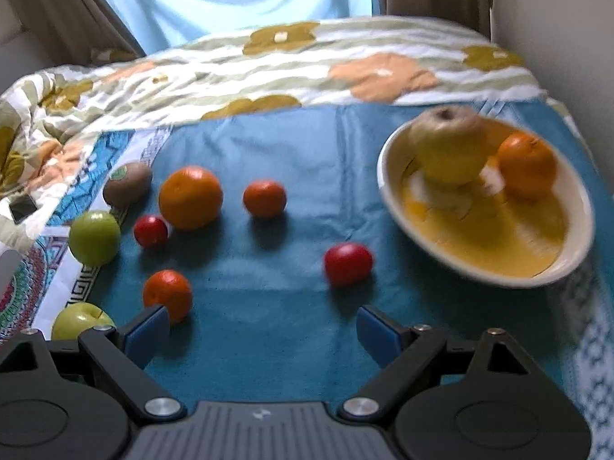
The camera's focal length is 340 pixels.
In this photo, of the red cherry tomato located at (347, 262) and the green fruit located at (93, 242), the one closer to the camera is the red cherry tomato.
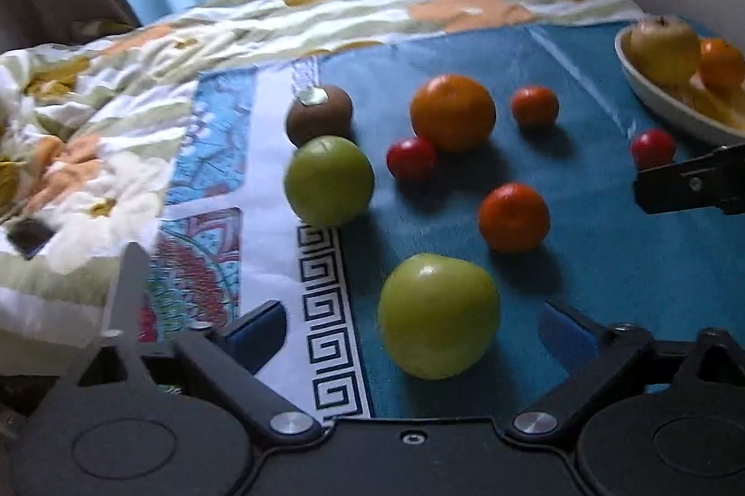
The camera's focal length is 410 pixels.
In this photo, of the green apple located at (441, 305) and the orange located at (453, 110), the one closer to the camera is the green apple.
